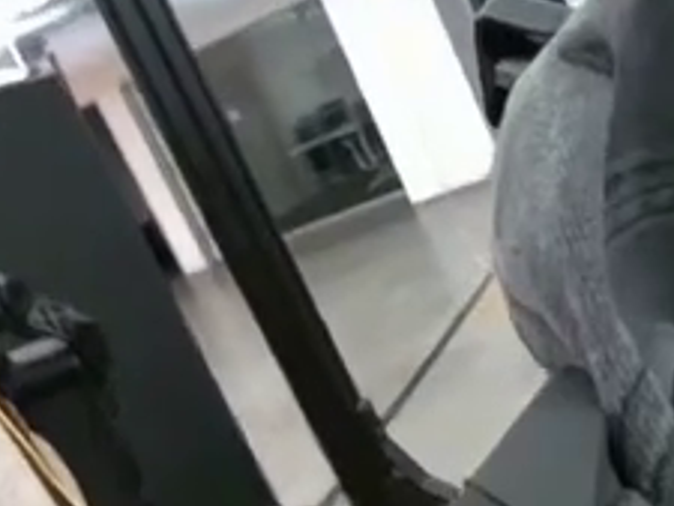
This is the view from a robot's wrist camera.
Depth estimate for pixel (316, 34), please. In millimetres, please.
5687
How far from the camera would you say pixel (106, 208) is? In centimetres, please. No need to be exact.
319
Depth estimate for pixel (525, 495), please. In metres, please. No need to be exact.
0.07
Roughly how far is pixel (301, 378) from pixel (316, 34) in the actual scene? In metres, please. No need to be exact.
5.15
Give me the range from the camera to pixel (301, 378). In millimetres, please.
714
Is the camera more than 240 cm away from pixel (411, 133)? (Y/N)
Y.
